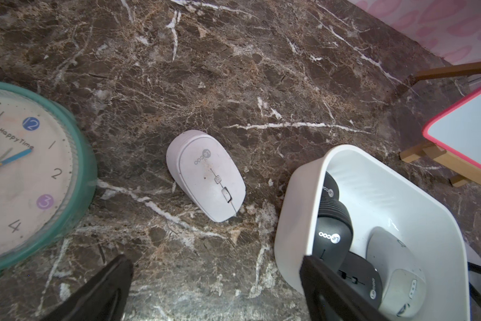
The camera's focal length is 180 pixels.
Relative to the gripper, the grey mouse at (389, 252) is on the right.
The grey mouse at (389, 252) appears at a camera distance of 24.5 cm.
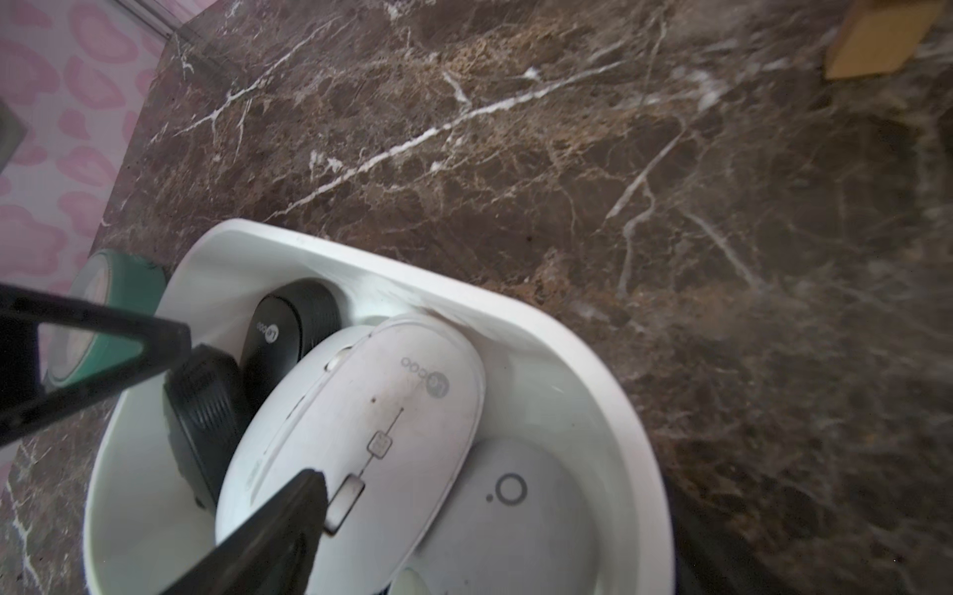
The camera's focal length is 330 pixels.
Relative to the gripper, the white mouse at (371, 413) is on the left.
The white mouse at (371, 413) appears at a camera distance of 11.5 cm.
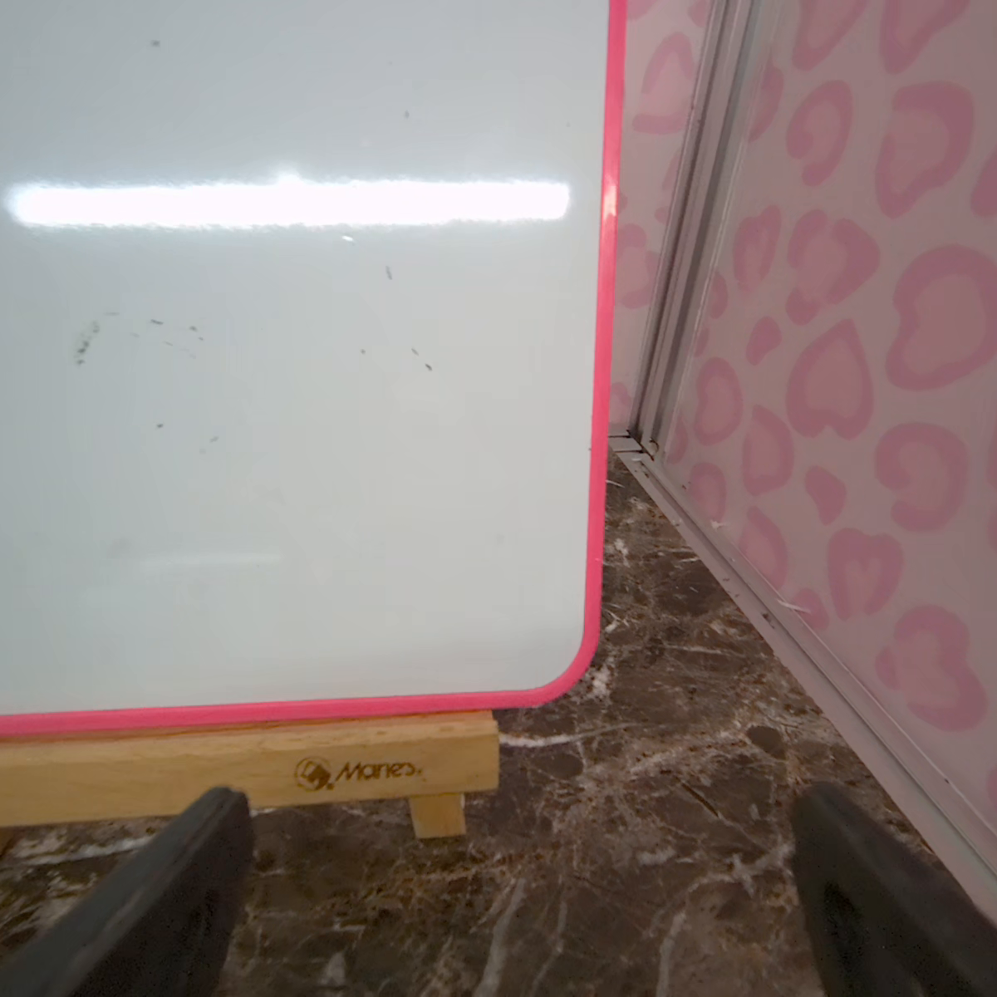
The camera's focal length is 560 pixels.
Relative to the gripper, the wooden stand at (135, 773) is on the left.
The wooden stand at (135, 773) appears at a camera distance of 16.0 cm.
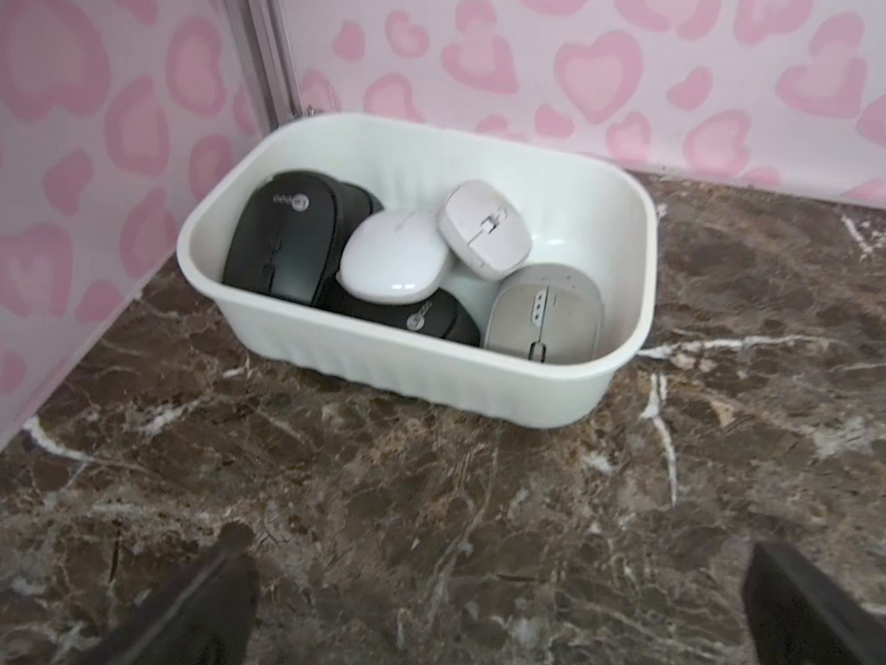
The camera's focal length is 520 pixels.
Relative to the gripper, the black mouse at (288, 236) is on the left.
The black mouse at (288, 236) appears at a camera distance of 29.5 cm.
